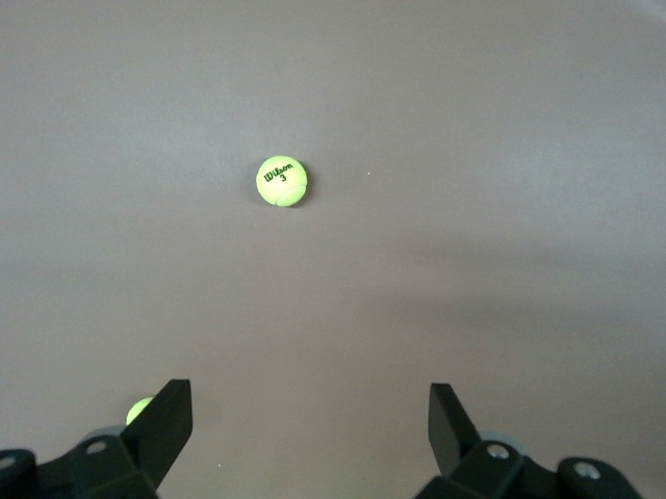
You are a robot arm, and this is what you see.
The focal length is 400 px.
Distance from the fingertips to the tennis ball at x=281, y=177: 0.405 m.
